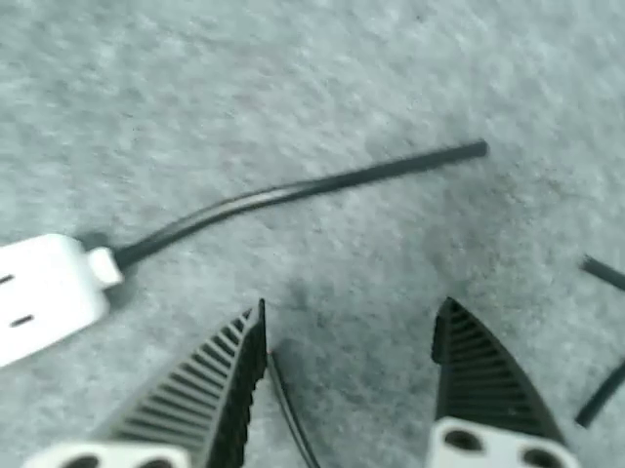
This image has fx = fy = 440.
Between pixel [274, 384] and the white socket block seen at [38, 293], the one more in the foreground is the white socket block seen at [38, 293].
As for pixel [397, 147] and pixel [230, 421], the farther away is pixel [397, 147].
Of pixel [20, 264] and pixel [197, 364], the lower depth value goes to pixel [197, 364].
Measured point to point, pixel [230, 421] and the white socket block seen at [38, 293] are 7.5 cm apart.
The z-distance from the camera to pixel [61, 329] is 13.1 cm.
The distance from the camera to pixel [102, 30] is 14.7 cm.
